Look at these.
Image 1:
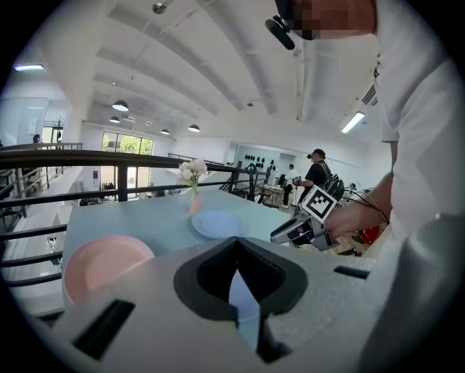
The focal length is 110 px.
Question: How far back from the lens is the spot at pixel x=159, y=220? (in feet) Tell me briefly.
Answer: The depth is 1.4 feet.

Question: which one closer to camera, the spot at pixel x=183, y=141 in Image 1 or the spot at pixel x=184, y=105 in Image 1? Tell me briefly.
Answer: The spot at pixel x=184, y=105 in Image 1.

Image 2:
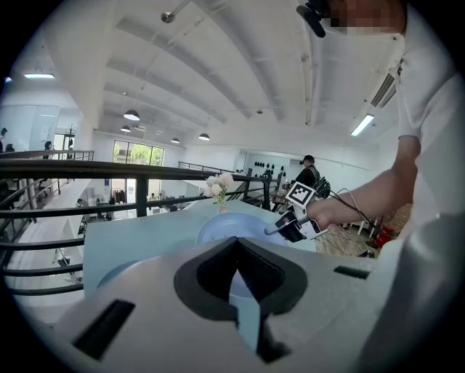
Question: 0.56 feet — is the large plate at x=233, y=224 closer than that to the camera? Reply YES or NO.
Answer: NO

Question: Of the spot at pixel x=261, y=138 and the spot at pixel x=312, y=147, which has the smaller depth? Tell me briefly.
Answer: I'd say the spot at pixel x=312, y=147.

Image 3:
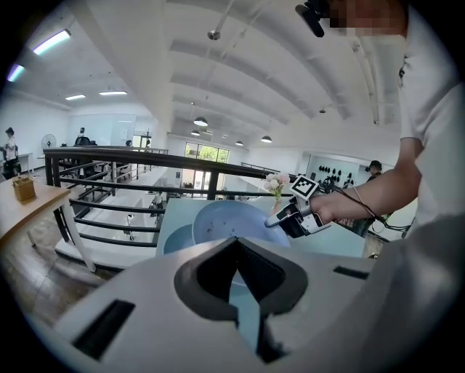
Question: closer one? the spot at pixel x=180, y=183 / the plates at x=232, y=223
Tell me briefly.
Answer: The plates at x=232, y=223 sits closer.

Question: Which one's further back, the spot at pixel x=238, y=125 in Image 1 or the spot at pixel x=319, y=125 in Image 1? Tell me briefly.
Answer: The spot at pixel x=238, y=125 in Image 1 sits farther back.

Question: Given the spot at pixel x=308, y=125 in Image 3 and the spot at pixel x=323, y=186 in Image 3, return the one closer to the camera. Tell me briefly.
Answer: The spot at pixel x=323, y=186 in Image 3, I think.

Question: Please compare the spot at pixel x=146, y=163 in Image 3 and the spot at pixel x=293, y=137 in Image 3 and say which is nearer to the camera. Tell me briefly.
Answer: Going with the spot at pixel x=146, y=163 in Image 3.

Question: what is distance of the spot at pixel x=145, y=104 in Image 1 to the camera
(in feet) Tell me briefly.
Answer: Roughly 12.2 feet.

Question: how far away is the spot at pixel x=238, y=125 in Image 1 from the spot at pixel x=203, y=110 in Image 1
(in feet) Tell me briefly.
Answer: The distance is about 6.6 feet.

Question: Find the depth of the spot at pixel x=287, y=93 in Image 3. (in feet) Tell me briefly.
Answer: Somewhere near 9.6 feet.

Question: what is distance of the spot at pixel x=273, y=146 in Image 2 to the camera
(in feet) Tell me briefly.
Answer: Estimated at 14.2 feet.

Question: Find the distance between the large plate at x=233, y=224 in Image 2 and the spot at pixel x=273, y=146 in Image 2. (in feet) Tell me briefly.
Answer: I get 15.1 feet.

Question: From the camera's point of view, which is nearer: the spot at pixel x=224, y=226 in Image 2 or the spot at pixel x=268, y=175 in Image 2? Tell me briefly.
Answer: The spot at pixel x=224, y=226 in Image 2 is closer.

